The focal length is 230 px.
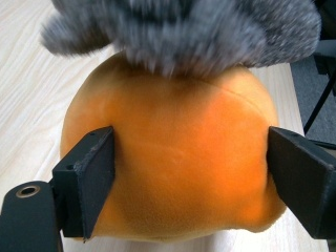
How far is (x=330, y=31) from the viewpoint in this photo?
275 millimetres

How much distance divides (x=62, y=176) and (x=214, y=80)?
5.9cm

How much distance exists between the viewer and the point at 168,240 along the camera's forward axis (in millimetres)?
94

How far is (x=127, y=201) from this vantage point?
0.088 metres

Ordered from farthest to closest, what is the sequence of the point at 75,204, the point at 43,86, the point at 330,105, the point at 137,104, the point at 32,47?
1. the point at 330,105
2. the point at 32,47
3. the point at 43,86
4. the point at 137,104
5. the point at 75,204

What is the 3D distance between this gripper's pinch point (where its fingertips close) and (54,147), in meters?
0.149

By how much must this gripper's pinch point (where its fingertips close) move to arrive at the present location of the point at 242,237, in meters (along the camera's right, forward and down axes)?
(0.042, 0.048, 0.073)

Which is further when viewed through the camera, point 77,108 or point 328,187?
point 77,108

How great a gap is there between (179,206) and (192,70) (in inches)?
1.93

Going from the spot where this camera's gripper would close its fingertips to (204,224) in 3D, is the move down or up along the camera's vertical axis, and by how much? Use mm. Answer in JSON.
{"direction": "down", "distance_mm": 29}

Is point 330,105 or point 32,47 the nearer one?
point 32,47

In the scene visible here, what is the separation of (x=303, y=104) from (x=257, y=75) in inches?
40.14

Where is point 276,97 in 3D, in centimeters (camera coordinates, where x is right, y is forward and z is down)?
(11.7, 24.4, -3.1)

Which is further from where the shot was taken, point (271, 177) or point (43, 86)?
point (43, 86)

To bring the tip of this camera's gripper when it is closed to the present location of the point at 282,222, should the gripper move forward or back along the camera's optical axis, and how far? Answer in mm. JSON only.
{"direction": "forward", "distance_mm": 54}

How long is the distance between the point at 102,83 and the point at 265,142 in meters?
0.070

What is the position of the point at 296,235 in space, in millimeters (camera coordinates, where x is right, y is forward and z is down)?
(93, 162, 79)

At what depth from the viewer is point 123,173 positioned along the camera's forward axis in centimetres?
8.8

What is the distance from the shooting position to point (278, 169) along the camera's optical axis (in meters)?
0.087

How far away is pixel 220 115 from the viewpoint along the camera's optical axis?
3.24 inches

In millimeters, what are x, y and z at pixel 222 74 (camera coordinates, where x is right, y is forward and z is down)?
(20, 84, -19)

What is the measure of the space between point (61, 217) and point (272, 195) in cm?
7.7

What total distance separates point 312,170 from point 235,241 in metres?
0.113

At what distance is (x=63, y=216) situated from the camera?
0.212ft

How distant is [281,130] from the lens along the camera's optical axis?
0.294 feet

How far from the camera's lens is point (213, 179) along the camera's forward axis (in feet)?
0.264

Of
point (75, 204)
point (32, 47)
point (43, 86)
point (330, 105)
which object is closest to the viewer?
point (75, 204)
